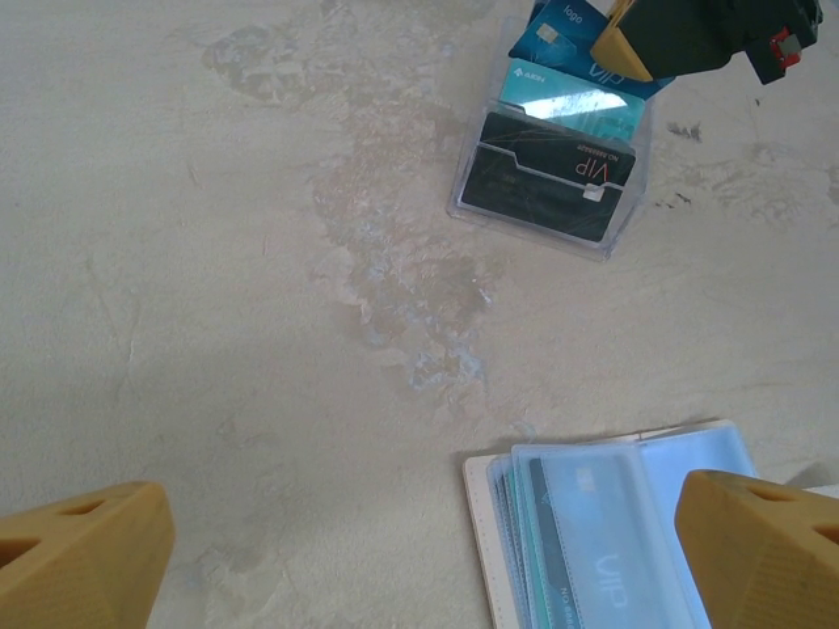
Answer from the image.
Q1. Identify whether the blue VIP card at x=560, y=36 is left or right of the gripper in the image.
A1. right

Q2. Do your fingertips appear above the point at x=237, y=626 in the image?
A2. yes

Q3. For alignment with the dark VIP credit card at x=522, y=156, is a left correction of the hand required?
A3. no

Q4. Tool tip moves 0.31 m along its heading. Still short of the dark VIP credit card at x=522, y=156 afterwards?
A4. no

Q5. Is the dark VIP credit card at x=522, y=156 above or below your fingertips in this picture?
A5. above

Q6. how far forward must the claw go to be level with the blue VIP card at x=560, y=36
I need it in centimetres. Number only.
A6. 26.8

